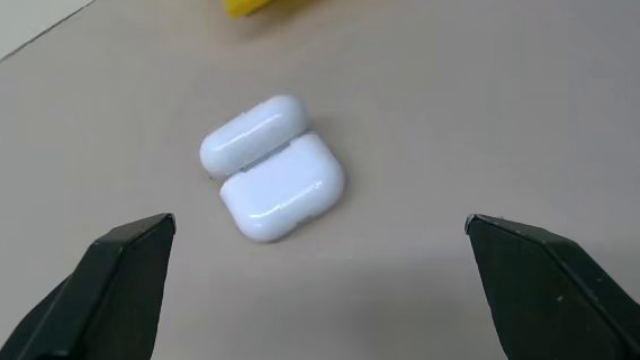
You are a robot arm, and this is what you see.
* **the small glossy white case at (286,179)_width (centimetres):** 4.6
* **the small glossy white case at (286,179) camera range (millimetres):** 173
